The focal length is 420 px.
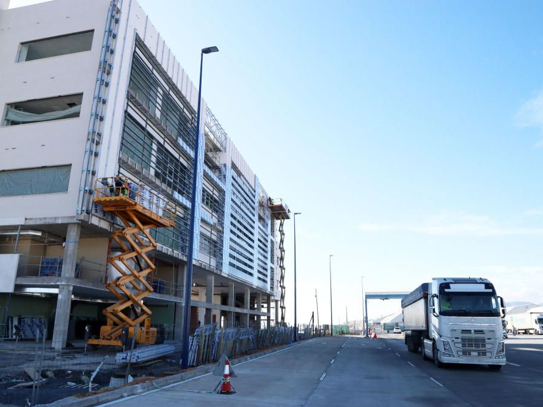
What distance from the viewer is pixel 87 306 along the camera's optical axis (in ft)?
112

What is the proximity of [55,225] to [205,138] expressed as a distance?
61.4 ft

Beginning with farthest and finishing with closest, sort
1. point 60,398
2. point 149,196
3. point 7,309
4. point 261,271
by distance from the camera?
point 261,271, point 149,196, point 7,309, point 60,398

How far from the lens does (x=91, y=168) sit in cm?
2372

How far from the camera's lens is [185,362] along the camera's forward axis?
15.1m

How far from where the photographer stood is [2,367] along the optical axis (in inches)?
545

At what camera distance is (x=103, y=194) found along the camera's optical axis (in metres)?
23.4

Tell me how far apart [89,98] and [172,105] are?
9.52m

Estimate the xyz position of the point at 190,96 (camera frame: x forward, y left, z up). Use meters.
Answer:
(37.33, 7.28, 9.62)

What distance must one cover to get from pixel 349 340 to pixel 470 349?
3732 centimetres

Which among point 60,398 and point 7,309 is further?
point 7,309

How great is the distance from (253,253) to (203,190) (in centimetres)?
1839

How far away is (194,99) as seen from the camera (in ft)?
126

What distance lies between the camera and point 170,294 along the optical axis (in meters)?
35.2

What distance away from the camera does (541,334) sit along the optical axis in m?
68.3

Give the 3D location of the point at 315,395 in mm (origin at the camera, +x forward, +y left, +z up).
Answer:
(11017, -1150, -5052)

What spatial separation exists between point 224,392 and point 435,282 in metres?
11.2

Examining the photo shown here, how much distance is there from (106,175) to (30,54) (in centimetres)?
1218

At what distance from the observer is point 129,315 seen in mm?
26961

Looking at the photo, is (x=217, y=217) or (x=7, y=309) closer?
(x=7, y=309)

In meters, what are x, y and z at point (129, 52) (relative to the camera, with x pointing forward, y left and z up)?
(27.99, 9.59, 10.15)

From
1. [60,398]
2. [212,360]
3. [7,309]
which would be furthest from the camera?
[7,309]

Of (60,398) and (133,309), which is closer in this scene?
(60,398)
